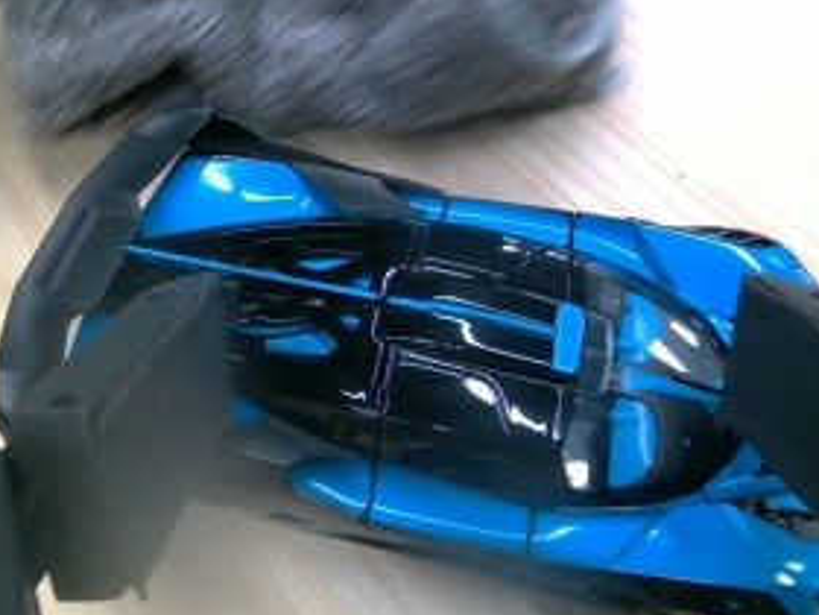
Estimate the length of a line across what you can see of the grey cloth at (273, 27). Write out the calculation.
Physical size ≈ 14.5 cm
Edges: (1, 27), (618, 27)
Size in pixels = 618 - 1 = 617 px
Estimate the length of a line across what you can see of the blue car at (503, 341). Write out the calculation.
Physical size ≈ 6.1 cm
Edges: (456, 558), (533, 207)
Size in pixels = √((533 - 456)² + (558 - 207)²) = 359 px
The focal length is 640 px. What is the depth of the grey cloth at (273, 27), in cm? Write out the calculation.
Distance from the camera = focal length × physical size / size in pixels = 640 × 14.5 / 617 = 15.0 cm
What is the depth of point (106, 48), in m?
0.146
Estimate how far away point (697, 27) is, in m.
0.179
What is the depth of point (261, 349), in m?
0.097
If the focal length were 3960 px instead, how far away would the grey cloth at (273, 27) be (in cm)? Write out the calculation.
Distance from the camera = focal length × physical size / size in pixels = 3960 × 14.5 / 617 = 93.1 cm
